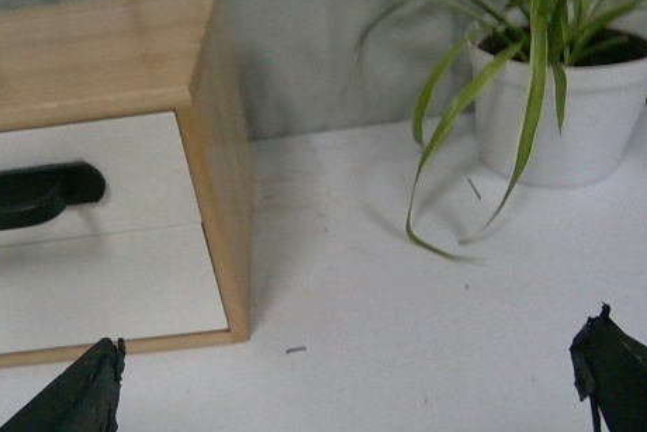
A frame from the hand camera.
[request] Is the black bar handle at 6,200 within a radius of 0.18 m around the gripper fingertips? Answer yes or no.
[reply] No
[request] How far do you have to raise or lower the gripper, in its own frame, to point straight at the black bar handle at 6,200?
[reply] Down: 0.08 m
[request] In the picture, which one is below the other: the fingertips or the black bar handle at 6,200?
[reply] The fingertips
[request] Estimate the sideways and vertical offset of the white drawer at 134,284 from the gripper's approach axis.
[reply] Left: 0.11 m and down: 0.17 m
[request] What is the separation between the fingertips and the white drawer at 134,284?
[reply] 0.31 m
